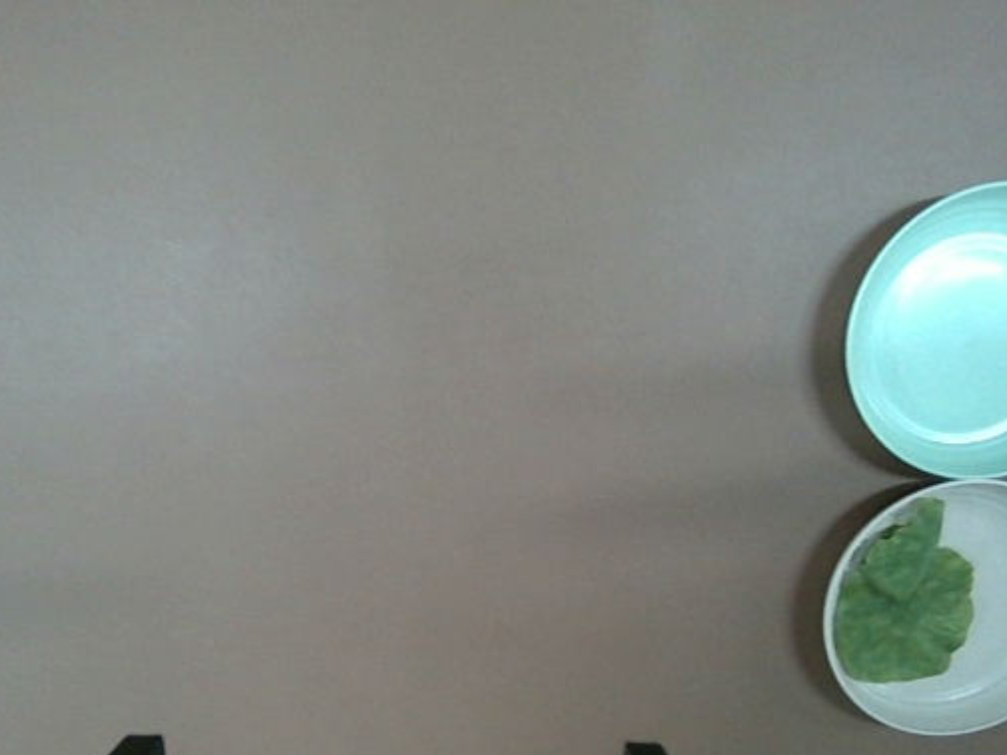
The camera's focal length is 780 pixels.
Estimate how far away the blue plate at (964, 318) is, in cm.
53.3
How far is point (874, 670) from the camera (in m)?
0.584
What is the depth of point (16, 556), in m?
0.574
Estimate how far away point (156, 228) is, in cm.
52.7
